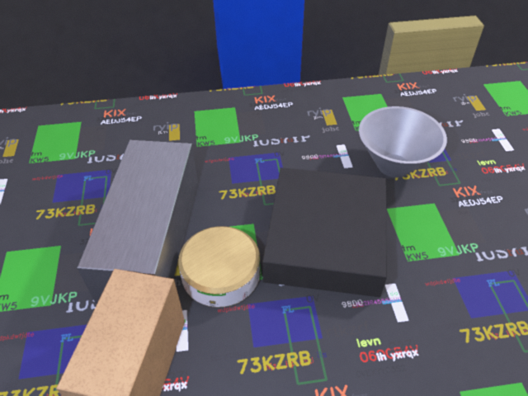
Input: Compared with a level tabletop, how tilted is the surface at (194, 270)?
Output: ~0 degrees
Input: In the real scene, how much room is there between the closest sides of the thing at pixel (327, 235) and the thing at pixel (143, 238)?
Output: ~3.8 in
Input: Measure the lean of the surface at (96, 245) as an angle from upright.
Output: ~90 degrees
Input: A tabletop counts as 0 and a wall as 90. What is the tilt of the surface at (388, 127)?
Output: ~60 degrees
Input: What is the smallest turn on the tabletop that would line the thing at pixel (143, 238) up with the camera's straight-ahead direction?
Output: ~6 degrees
